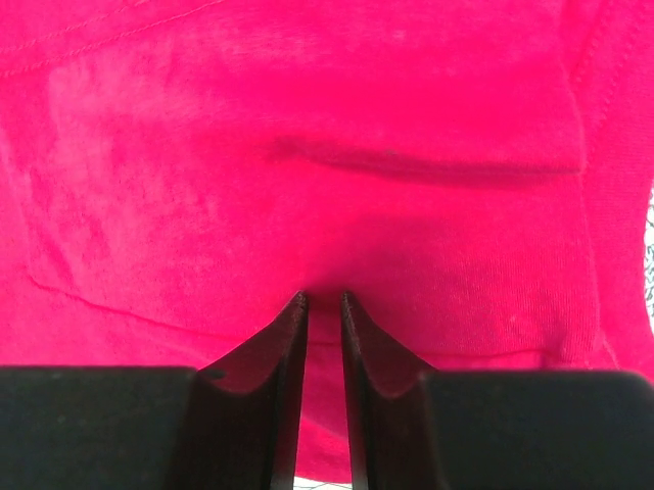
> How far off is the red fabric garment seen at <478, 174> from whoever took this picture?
Roughly 12 cm from the viewpoint.
